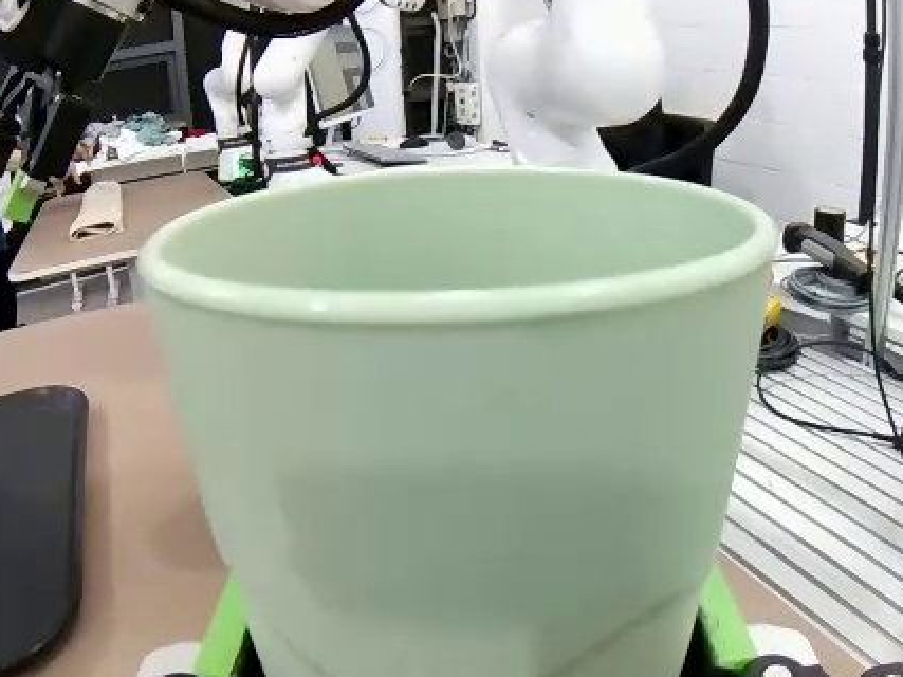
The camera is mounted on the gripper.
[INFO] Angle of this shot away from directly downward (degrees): 69 degrees
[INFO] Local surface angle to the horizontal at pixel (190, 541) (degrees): 0 degrees
